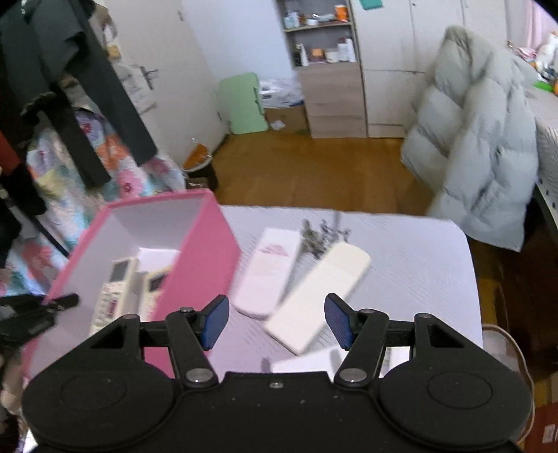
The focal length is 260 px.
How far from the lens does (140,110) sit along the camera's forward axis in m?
1.319

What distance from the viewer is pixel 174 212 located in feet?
1.038

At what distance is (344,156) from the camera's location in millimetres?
1676

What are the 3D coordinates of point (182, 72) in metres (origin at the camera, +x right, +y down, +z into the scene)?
(-0.742, -1.325, 1.614)

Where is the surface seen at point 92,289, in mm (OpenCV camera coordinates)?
(-272, 70, 307)

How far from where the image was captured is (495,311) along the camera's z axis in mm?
752

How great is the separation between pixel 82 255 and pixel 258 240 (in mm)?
260

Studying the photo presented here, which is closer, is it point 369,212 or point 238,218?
point 238,218

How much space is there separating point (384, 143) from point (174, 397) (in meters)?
1.993

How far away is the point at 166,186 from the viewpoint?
1.175 meters

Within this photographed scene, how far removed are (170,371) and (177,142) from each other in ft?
6.087

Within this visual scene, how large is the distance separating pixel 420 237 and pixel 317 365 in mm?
203

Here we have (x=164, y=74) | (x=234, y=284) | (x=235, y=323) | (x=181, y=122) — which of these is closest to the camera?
(x=235, y=323)

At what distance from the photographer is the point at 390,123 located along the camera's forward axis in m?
1.627

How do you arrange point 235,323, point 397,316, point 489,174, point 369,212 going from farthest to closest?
1. point 369,212
2. point 489,174
3. point 235,323
4. point 397,316

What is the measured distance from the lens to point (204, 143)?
6.653 feet

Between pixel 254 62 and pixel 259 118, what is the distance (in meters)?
0.542

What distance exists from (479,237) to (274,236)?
2.432 feet

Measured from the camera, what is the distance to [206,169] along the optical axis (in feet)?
5.290

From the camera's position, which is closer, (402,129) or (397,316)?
(397,316)

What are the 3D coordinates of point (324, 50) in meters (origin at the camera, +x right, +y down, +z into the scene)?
(0.336, -1.361, 1.455)

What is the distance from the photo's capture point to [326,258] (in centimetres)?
29.5
